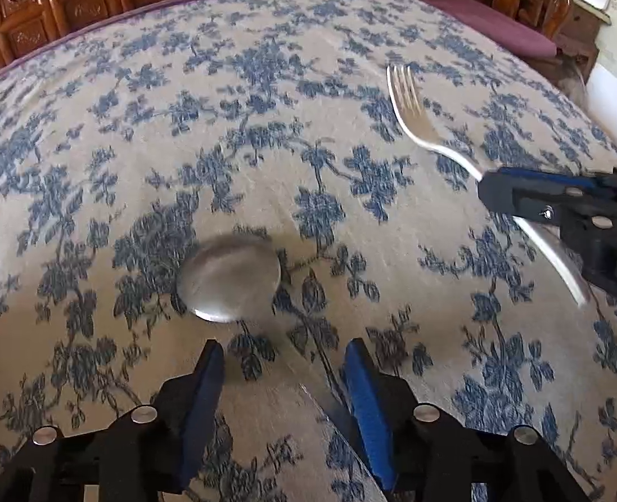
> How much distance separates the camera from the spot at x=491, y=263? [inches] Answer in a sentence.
The camera depth at the spot at x=491, y=263 is 6.1 inches.
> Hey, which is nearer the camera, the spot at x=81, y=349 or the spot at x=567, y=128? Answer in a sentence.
Of the spot at x=81, y=349 and the spot at x=567, y=128, the camera is closer to the spot at x=81, y=349.
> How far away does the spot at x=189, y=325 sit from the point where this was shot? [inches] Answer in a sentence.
From where the picture was taken, the spot at x=189, y=325 is about 5.2 inches away.
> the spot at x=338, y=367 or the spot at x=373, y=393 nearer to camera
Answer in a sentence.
From the camera's viewpoint, the closer of the spot at x=338, y=367 and the spot at x=373, y=393 is the spot at x=373, y=393.
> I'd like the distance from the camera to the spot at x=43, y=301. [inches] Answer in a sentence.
In camera coordinates, the spot at x=43, y=301 has a depth of 5.2 inches.
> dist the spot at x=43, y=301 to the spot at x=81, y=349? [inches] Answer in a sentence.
The direct distance between the spot at x=43, y=301 and the spot at x=81, y=349 works out to 1.5 inches.
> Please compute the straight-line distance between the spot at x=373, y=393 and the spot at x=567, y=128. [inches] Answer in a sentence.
The distance of the spot at x=373, y=393 from the spot at x=567, y=128 is about 12.6 inches.
